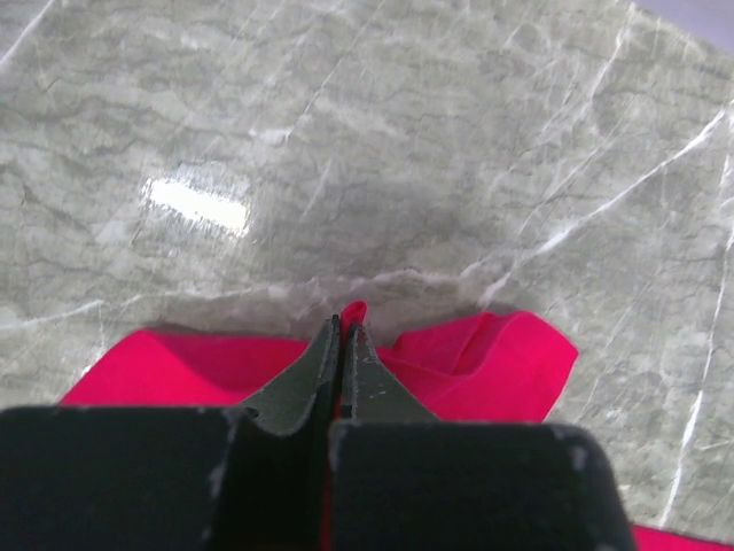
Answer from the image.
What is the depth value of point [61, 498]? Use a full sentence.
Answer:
The camera is separated from point [61, 498] by 0.030 m.
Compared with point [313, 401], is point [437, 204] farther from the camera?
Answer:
Yep.
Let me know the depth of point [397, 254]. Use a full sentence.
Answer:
The range from the camera to point [397, 254] is 0.205 m.
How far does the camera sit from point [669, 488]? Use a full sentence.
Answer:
From the lens, point [669, 488] is about 0.249 m away.
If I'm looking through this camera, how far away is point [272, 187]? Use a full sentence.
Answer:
In this image, the depth of point [272, 187] is roughly 0.192 m.
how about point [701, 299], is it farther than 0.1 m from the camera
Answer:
Yep.
